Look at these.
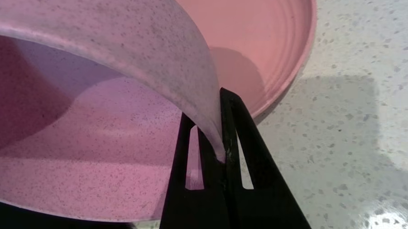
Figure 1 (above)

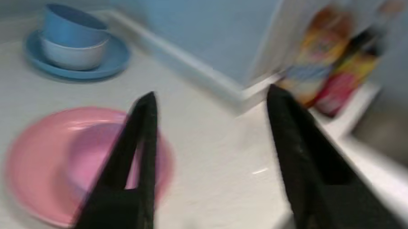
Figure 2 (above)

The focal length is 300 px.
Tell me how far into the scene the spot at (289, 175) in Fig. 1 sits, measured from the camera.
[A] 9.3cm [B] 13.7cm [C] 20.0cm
C
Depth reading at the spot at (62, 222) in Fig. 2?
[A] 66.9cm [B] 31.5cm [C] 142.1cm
B
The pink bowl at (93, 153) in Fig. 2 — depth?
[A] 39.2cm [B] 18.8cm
A
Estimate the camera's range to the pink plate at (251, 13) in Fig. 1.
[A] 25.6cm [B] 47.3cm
A
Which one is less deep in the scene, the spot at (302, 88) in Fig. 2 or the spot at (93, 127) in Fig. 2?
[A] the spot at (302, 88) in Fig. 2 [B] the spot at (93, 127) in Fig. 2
B
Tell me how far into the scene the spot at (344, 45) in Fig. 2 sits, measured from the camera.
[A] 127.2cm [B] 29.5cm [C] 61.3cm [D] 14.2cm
C
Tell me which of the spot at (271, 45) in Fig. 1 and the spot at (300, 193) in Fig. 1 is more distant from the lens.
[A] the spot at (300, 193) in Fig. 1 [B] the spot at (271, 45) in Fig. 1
B
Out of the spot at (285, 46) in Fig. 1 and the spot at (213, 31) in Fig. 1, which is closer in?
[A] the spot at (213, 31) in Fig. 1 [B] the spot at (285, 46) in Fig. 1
B
